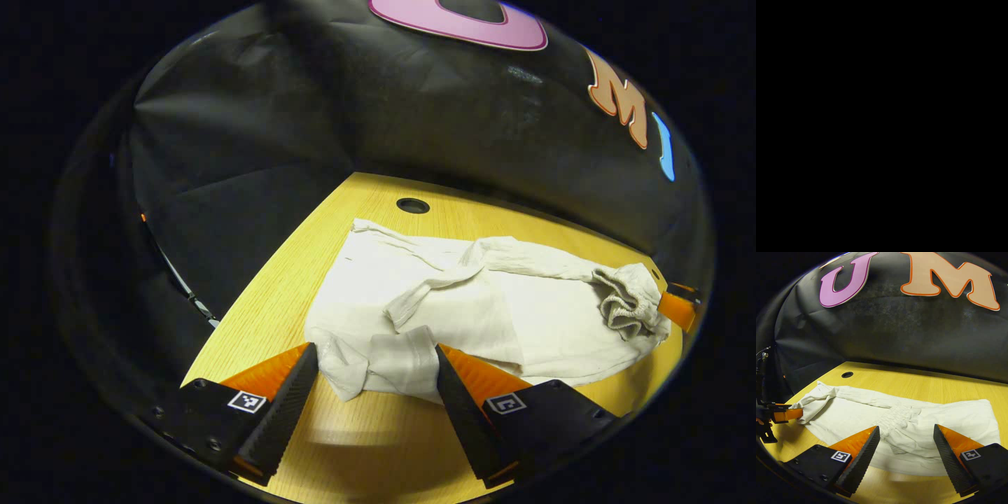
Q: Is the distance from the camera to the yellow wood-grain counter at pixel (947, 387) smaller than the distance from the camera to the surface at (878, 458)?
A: nope
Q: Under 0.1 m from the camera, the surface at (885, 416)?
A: nope
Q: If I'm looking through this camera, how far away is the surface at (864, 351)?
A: 0.493 m
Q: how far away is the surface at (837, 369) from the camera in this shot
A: 0.623 m
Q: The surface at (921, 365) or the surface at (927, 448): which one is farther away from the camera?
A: the surface at (921, 365)
